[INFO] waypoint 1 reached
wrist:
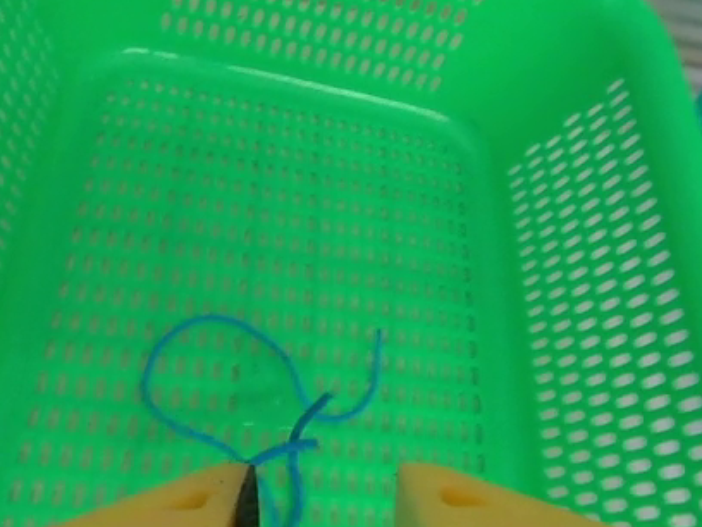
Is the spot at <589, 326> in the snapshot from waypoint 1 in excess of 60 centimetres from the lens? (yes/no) no
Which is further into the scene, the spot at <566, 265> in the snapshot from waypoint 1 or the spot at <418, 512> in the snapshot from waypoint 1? the spot at <566, 265> in the snapshot from waypoint 1
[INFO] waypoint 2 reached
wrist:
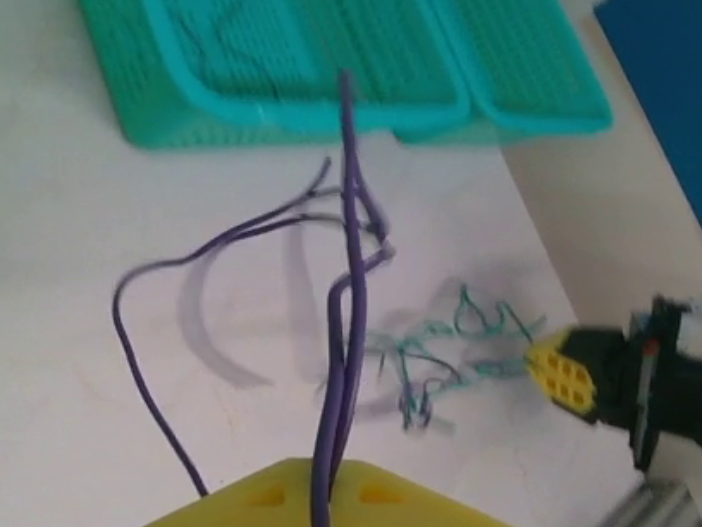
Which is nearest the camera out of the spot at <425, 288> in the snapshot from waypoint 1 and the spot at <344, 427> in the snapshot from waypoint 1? the spot at <344, 427> in the snapshot from waypoint 1
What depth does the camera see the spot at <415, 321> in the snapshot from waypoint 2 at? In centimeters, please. approx. 52.8 centimetres
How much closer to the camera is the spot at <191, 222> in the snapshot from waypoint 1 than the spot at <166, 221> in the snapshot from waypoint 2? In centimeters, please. 13.4 centimetres
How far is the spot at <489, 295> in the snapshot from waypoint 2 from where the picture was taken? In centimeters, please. approx. 61.3 centimetres
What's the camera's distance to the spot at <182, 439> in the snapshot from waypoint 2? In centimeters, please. approx. 36.0 centimetres
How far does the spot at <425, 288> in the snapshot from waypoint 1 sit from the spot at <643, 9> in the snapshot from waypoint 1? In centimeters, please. approx. 14.3 centimetres
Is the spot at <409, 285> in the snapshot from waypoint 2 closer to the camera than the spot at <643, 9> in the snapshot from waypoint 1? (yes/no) no
